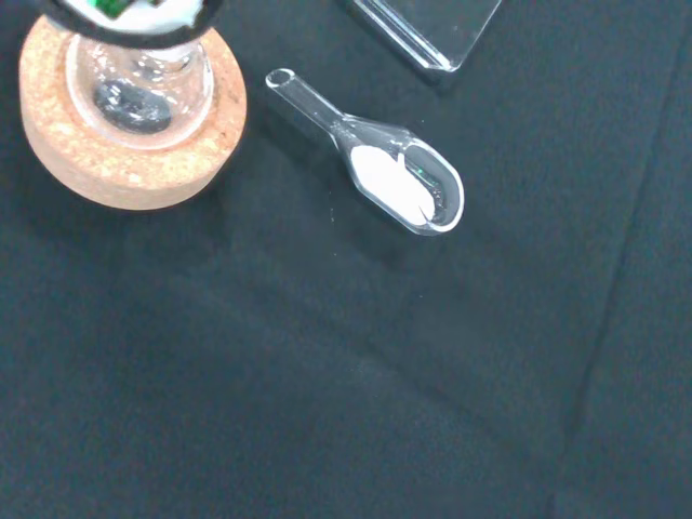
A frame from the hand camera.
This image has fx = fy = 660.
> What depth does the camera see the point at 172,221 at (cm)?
26.4 cm.
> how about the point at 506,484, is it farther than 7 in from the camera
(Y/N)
Y.
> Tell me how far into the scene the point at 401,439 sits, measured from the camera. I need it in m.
0.287 m.
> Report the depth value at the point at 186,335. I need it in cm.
25.7 cm.
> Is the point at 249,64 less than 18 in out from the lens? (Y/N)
Y.
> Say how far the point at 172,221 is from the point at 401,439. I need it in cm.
13.4 cm.
